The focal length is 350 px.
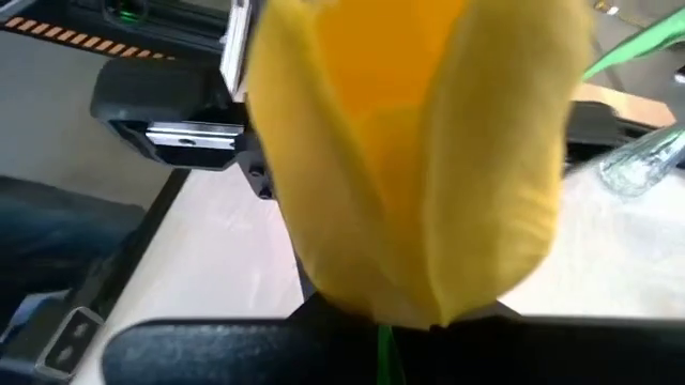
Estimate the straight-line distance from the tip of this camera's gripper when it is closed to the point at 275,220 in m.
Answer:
0.287

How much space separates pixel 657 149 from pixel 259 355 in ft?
1.975

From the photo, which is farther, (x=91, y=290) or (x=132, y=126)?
(x=91, y=290)

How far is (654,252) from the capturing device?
443 millimetres

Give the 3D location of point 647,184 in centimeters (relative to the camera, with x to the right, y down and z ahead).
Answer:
(42.9, -0.7, 48.4)

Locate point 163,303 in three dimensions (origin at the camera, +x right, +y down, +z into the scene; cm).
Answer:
(-16.1, 10.3, 31.4)

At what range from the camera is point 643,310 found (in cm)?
39.0

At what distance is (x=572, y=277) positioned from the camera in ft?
1.317

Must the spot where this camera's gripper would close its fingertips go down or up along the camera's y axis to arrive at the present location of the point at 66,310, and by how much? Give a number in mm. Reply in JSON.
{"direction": "down", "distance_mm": 77}

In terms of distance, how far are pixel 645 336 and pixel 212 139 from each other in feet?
0.463

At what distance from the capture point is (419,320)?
6.4cm

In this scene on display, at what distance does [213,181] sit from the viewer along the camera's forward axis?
401mm

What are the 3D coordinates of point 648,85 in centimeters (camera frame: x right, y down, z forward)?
(208.7, -71.0, 234.7)

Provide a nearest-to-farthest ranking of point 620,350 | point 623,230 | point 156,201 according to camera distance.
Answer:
1. point 620,350
2. point 156,201
3. point 623,230

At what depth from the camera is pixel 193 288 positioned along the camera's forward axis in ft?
1.071

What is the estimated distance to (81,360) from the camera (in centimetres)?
27.5

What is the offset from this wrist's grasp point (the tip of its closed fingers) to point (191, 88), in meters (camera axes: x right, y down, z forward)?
(-0.063, -0.054, 0.013)

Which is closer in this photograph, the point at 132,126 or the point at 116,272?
the point at 132,126

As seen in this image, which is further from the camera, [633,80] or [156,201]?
[633,80]

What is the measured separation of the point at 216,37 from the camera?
521mm

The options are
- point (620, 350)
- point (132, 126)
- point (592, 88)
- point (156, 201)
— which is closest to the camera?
point (620, 350)

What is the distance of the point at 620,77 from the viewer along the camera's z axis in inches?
92.86

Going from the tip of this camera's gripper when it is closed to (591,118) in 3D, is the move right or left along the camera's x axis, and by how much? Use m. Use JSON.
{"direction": "right", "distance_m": 0.088}

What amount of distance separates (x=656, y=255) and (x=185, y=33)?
2.353ft

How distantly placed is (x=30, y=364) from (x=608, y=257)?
0.580 metres

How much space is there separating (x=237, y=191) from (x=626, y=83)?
2.880 m

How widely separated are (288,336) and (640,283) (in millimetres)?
532
